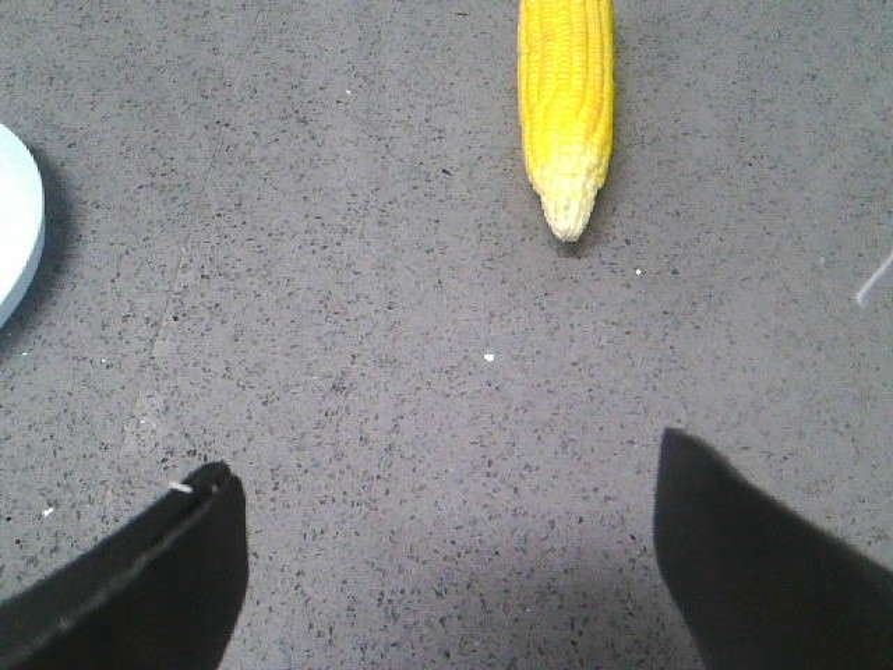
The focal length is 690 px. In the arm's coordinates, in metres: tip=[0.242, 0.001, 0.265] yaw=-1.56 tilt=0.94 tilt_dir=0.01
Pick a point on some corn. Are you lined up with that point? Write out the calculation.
Corn: pixel (565, 35)
Going straight down, the gripper lands at: (458, 647)
Offset right in the image ≈ 0.059 m
Offset up in the image ≈ 0.272 m
Image right, in the arm's axes = (cos(yaw), sin(yaw)) = (cos(-1.56), sin(-1.56)) = (0.011, -1.000)
Image up, in the arm's axes = (-sin(yaw), cos(yaw)) = (1.000, 0.011)
Move = offset right * image right + offset up * image up = 0.059 * (0.011, -1.000) + 0.272 * (1.000, 0.011) = (0.273, -0.056) m
New position = tip + move = (0.242, 0.001) + (0.273, -0.056) = (0.515, -0.055) m
Length of the move = sqrt(0.273^2 + (-0.056)^2) = 0.279 m
Lined up (within 0.02 m)? 0.279 >= 0.02, so no
